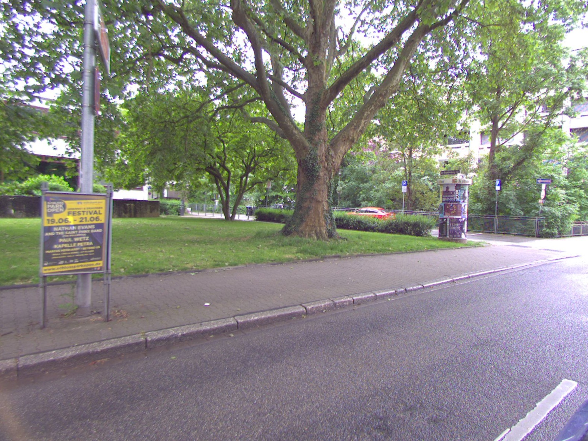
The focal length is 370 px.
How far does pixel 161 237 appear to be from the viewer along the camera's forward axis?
12.7 meters

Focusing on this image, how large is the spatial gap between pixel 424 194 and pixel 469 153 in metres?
6.12

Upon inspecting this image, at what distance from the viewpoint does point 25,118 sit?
11530 millimetres

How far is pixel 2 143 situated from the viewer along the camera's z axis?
41.9 ft

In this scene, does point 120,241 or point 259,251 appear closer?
point 259,251

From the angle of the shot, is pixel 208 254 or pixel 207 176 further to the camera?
pixel 207 176

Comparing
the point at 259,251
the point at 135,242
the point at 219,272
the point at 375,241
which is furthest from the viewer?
the point at 375,241

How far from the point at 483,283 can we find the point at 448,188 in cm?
888

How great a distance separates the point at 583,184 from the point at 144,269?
111 ft

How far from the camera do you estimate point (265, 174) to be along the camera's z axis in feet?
102

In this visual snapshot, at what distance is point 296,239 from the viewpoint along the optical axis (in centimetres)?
1144

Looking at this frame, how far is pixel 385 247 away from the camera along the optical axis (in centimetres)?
1192

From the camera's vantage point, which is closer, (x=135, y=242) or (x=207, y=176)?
(x=135, y=242)

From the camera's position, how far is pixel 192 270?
25.0 feet

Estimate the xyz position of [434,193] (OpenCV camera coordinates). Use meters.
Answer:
(13.00, -2.41, 33.74)

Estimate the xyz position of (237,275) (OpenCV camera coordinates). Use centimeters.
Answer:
(-114, 106, 746)

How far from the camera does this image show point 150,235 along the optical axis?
13282 millimetres

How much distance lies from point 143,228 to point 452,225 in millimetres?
13377

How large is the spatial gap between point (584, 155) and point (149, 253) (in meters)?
33.2

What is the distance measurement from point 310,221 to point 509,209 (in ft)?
69.5

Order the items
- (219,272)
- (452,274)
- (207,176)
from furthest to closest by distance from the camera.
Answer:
(207,176) → (452,274) → (219,272)

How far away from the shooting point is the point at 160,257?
8383mm

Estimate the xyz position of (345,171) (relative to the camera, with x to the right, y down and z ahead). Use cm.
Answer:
(494, -455, 3528)
